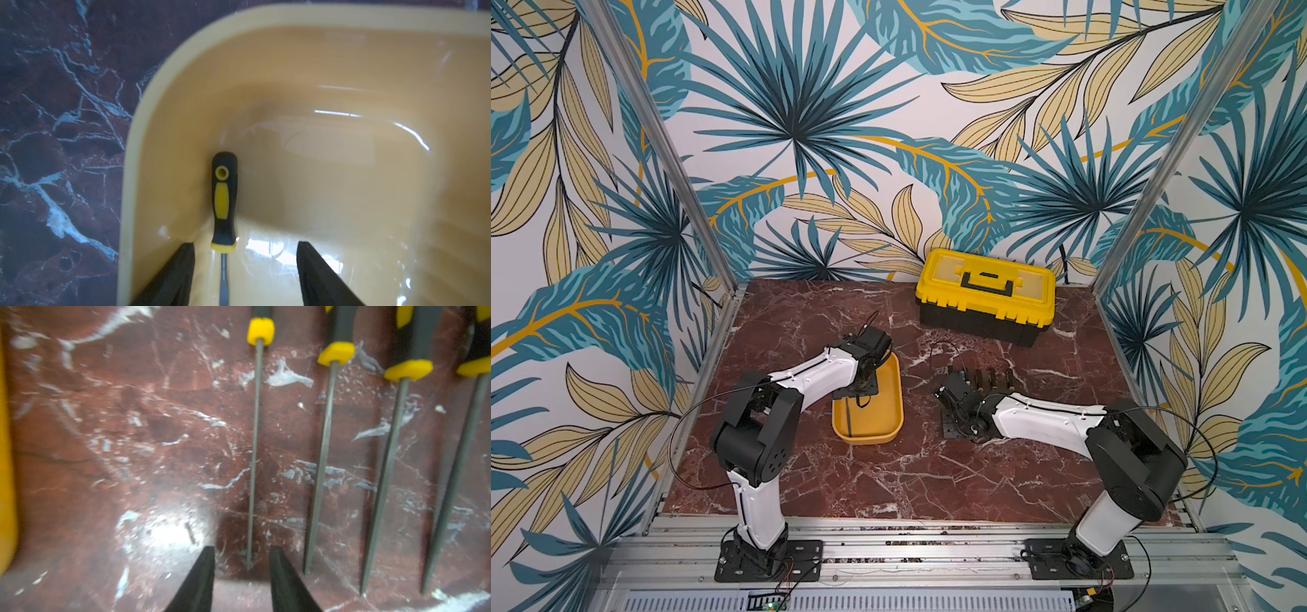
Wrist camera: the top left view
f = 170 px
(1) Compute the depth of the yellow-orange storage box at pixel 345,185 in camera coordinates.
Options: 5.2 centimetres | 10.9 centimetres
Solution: 10.9 centimetres
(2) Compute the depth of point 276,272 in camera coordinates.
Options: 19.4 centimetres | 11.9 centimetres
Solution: 11.9 centimetres
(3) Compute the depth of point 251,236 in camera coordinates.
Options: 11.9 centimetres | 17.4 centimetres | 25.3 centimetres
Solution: 11.9 centimetres
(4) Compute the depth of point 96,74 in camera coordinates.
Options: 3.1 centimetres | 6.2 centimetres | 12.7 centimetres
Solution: 12.7 centimetres
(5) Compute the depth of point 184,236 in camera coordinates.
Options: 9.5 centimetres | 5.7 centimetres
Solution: 9.5 centimetres
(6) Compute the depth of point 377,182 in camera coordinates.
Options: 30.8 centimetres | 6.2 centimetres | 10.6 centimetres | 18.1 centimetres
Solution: 10.6 centimetres
